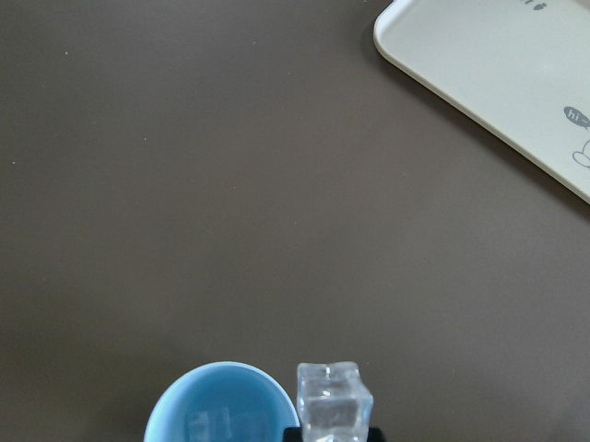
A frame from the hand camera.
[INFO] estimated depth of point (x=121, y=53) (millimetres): 374
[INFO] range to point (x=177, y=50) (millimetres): 381
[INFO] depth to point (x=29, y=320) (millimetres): 296
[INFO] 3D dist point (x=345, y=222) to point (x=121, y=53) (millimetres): 245
